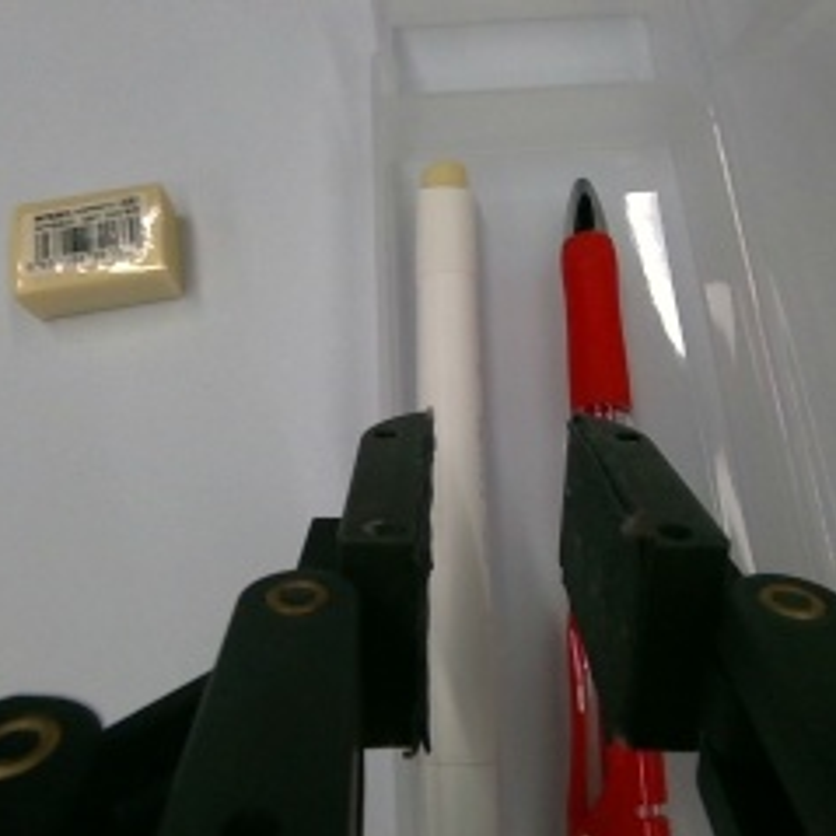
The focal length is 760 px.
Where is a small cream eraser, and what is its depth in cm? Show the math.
Pixel: (96, 250)
Endpoints: (12, 264), (177, 238)
Apparent size = sqrt((177 - 12)^2 + (264 - 238)^2) = 167 px
Real size ≈ 3.4 cm
Distance from the camera = focal length * real size / apparent size = 760 * 3.4 / 167 = 15.5 cm
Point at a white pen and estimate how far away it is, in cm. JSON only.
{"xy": [463, 781], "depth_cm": 12.7}
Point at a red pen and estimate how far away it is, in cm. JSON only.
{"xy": [620, 799], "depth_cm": 12.1}
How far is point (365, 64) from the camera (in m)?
0.19
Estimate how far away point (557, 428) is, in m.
0.15
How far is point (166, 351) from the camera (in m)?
0.16
